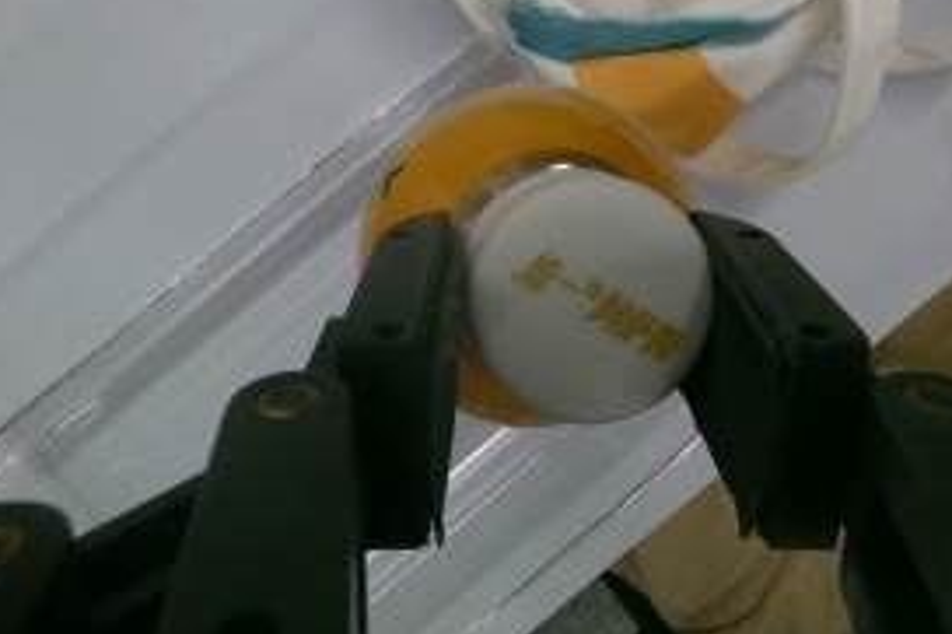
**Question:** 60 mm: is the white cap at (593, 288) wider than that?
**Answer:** no

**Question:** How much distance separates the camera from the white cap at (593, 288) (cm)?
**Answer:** 9.1 cm from the camera.

